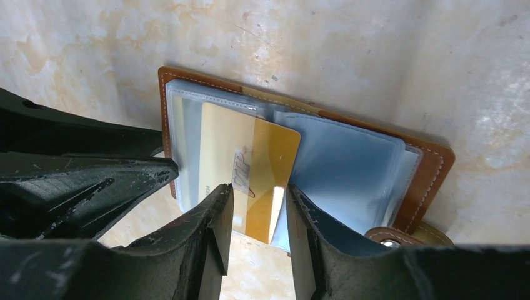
### how far forward must the claw go to be level with the gold card at (250,169)
Use m. Round it. Format: JSON
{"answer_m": 0.01}

